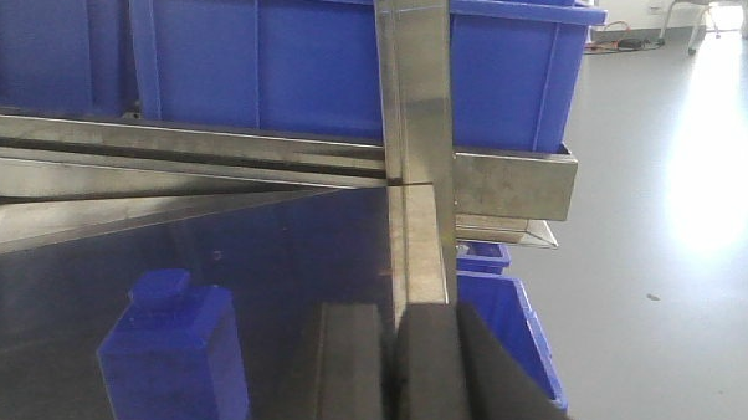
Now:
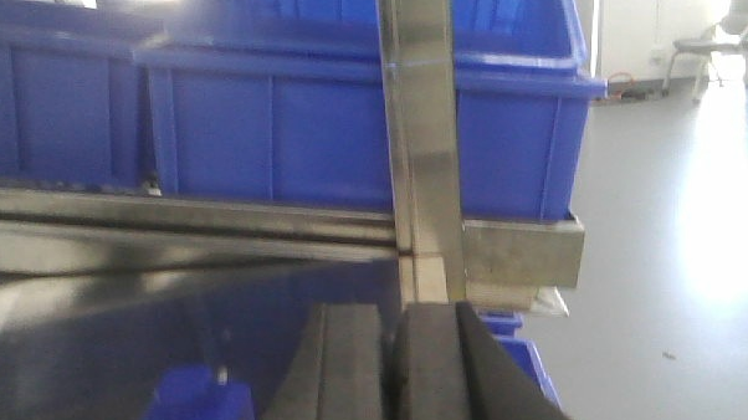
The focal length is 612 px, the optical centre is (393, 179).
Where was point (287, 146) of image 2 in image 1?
[274, 71]
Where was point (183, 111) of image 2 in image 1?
[165, 32]
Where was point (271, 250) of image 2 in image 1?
[258, 178]
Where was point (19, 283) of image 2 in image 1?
[1, 207]
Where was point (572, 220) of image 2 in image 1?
[565, 153]
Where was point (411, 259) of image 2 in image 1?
[401, 187]
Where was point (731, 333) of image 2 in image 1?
[715, 278]
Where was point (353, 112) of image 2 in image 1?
[343, 37]
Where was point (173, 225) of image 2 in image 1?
[157, 152]
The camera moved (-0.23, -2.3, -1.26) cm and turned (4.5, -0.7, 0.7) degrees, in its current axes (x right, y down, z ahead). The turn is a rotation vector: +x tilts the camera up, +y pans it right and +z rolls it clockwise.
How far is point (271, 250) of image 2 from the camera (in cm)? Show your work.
Same point in image 1: (258, 178)
Lens distortion: small
Without the rotation = (258, 178) rotated by (-4.5, 0.7, -0.7) degrees = (266, 228)
Shift in y = 228 − 250 = -22 px
Pixels from centre = 228 − 179 = 49 px
Depth = (focal length × move down − pixels from centre × move ahead) ÷ shift = (612 × (-2.3) − 49 × (-1.26)) ÷ (-22) = (-1407.6 − (-61.74)) ÷ (-22) = -1345.86 ÷ (-22) = 61.2 cm
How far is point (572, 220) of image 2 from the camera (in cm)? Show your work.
Same point in image 1: (565, 153)
Lens distortion: small
Without the rotation = (565, 153) rotated by (-4.5, 0.7, -0.7) degrees = (573, 199)
Shift in y = 199 − 220 = -21 px
Pixels from centre = 199 − 179 = 20 px
Depth = (focal length × move down − pixels from centre × move ahead) ÷ shift = (612 × (-2.3) − 20 × (-1.26)) ÷ (-21) = (-1407.6 − (-25.2)) ÷ (-21) = -1382.4 ÷ (-21) = 65.8 cm
